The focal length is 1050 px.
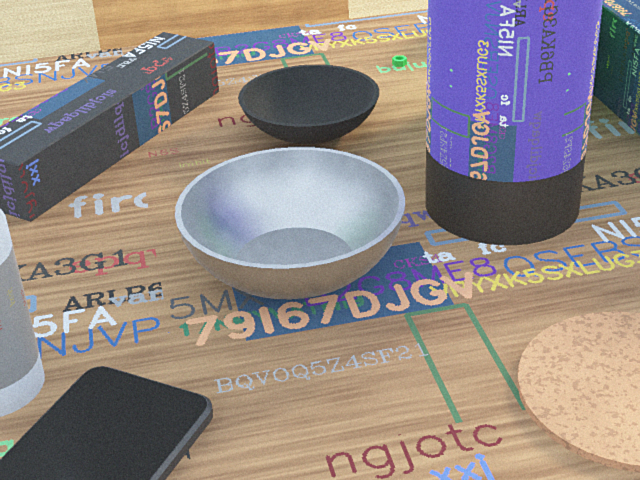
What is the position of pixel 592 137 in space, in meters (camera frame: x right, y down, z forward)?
(0.173, -0.065, 0.665)

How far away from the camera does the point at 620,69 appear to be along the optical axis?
67.1 cm

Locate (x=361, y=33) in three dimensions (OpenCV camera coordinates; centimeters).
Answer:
(3.3, -16.2, 82.3)

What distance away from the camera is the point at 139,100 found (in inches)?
26.28

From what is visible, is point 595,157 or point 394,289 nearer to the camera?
point 394,289

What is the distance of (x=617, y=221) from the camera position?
1.912 feet

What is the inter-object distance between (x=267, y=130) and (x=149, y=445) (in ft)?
0.88

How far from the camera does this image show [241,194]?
1.911 ft

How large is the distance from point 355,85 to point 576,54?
0.699 ft

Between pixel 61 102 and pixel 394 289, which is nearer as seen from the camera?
pixel 394 289

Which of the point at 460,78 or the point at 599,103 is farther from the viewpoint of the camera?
the point at 599,103

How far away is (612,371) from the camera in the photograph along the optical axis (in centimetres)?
47.3

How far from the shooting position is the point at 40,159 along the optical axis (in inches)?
23.70

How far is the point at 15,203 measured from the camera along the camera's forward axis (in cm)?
60.7

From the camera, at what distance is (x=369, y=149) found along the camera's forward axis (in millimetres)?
665

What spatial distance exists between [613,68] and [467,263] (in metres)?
0.21

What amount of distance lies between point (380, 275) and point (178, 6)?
1788 millimetres

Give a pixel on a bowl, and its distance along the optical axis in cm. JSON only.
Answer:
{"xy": [291, 220], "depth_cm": 58.6}
